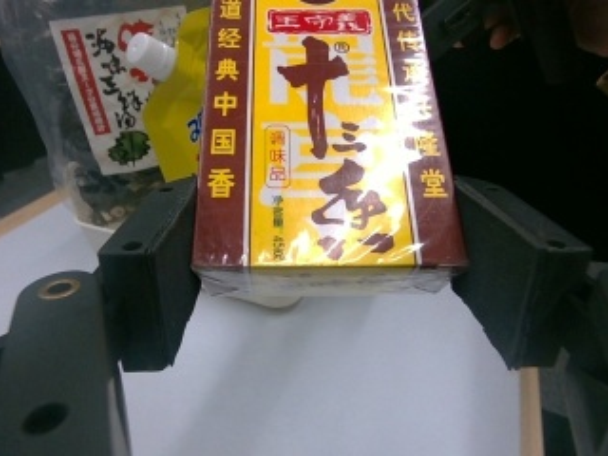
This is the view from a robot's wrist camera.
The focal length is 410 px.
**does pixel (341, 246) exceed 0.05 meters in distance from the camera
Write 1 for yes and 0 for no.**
1

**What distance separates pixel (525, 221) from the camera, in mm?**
Depth: 72 millimeters.

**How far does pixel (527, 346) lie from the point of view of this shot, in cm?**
Depth: 7 centimeters.

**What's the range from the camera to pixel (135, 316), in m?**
Depth: 0.07 meters.

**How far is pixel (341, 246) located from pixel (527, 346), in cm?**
Roughly 4 centimeters in a straight line.

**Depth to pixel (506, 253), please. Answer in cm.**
7 centimeters.

